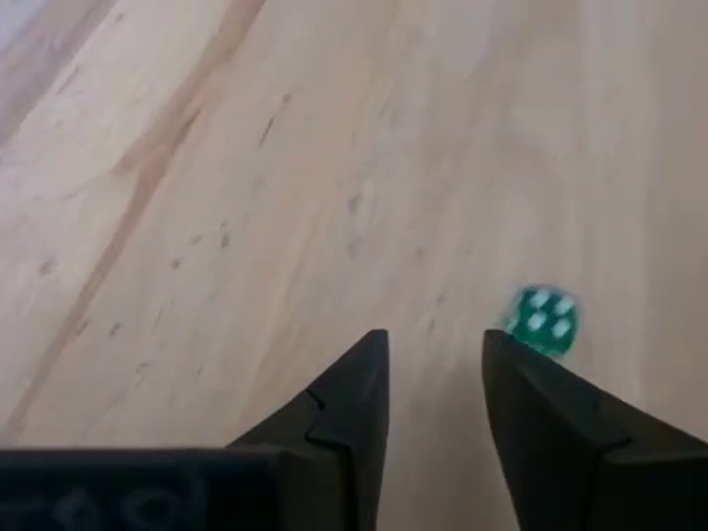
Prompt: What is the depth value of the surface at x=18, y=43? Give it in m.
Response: 0.160

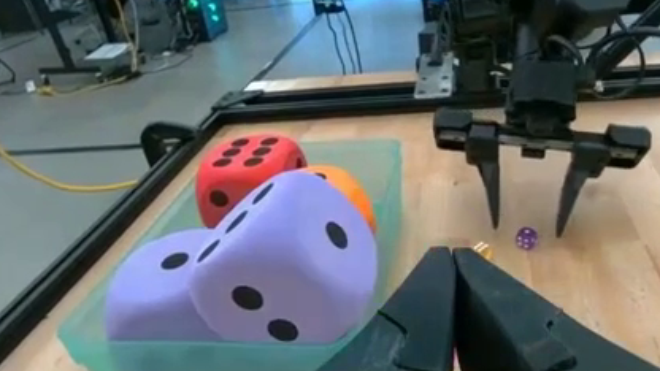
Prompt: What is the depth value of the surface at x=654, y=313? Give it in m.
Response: 0.331

